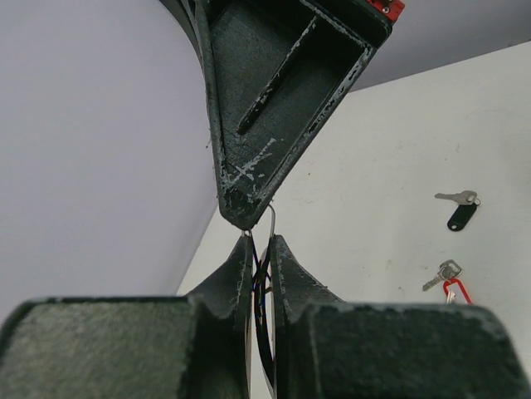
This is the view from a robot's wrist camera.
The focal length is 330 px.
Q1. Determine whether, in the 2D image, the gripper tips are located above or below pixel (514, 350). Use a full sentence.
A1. In the 2D image, the gripper tips are above pixel (514, 350).

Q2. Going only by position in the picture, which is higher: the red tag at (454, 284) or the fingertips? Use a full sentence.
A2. In the picture, the fingertips appear higher than the red tag at (454, 284).

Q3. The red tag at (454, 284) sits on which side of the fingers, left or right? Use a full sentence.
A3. In this image, the red tag at (454, 284) sits on the gripper's right.

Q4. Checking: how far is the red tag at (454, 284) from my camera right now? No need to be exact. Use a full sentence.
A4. The distance from the camera to the red tag at (454, 284) is 39 centimeters.

